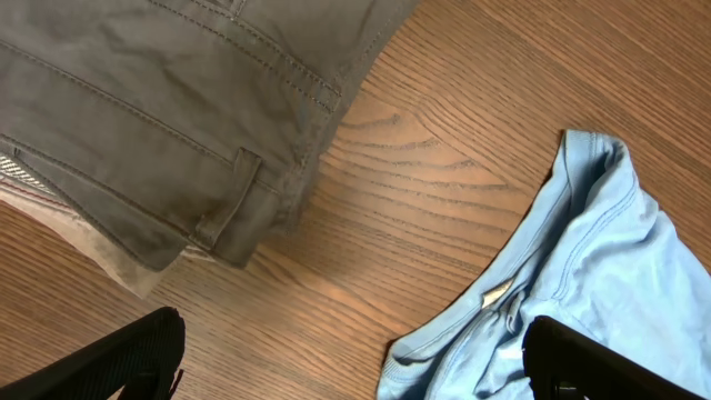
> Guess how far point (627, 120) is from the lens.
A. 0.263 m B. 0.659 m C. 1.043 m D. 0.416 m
A
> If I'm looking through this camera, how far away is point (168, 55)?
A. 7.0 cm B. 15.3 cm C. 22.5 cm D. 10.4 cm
B
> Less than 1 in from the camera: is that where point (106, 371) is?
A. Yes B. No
B
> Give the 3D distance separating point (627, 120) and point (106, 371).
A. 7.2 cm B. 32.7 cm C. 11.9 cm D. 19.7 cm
B
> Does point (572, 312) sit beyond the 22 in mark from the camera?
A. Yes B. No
B
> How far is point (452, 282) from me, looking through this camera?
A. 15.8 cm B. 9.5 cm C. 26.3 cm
C
